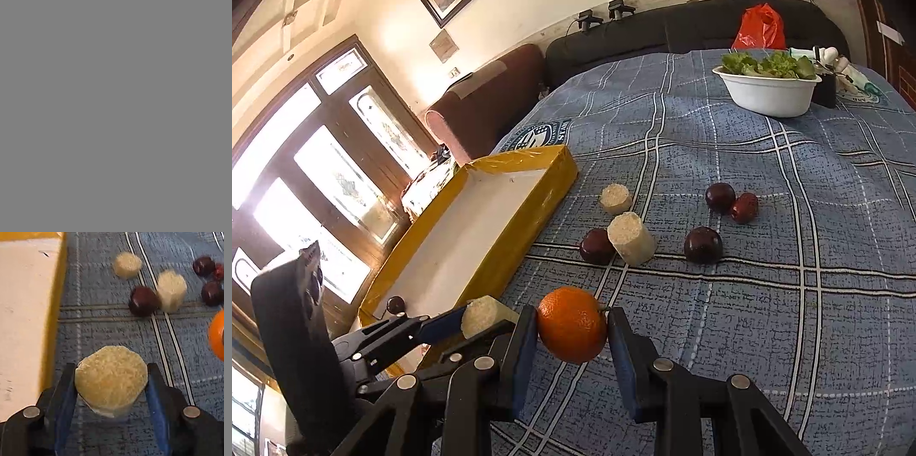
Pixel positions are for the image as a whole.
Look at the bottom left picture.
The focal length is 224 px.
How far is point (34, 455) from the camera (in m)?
0.060
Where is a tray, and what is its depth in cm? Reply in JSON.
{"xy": [54, 292], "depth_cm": 17.6}
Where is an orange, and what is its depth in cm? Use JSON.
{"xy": [218, 333], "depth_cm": 11.9}
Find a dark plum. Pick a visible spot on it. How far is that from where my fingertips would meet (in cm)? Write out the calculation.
Where the fingertips would meet: pixel (111, 369), depth ≈ 13.1 cm
Dark plum: pixel (143, 300), depth ≈ 20.4 cm
Forward = object depth − fingertip depth = 20.4 − 13.1 = 7.3 cm
Right of the fingertips ≈ 2.9 cm
Down from the fingertips ≈ -4.4 cm
Total distance = √(forward² + right² + down²) = √(7.3² + 2.9² + (-4.4)²) = 9.0 cm
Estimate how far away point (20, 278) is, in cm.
23.5
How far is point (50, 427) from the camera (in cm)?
7.2
